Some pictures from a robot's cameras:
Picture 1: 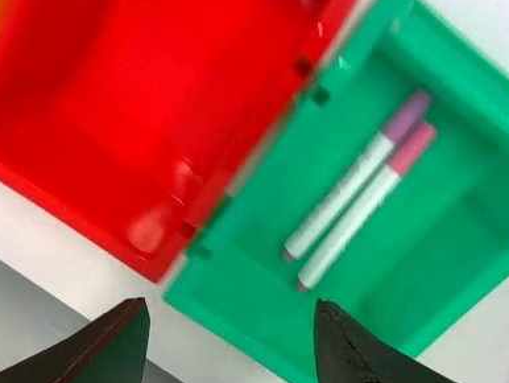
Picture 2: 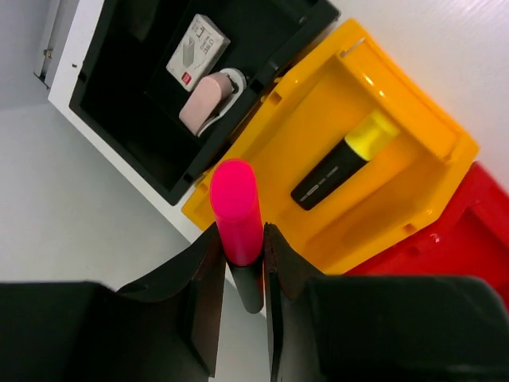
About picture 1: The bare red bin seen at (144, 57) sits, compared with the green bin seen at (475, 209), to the left in the photo.
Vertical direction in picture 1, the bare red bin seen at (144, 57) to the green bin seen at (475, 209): down.
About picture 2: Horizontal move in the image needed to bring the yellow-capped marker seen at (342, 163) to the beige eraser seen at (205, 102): left.
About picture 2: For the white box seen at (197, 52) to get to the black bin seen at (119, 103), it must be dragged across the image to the left.
